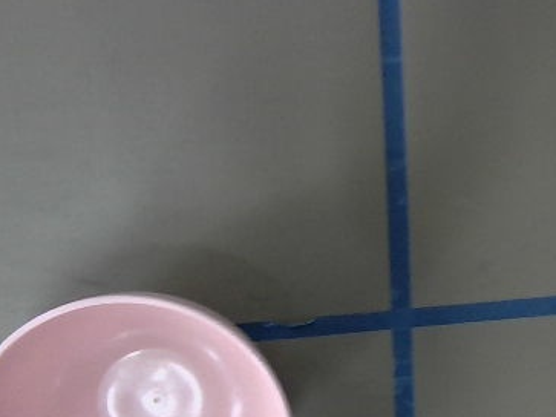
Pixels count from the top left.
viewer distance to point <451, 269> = 31.8 centimeters.
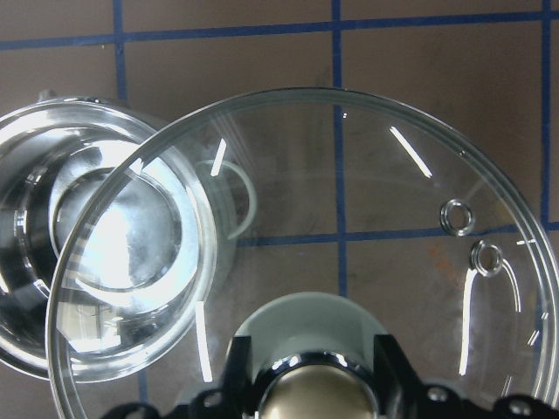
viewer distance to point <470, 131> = 45.4 centimeters.
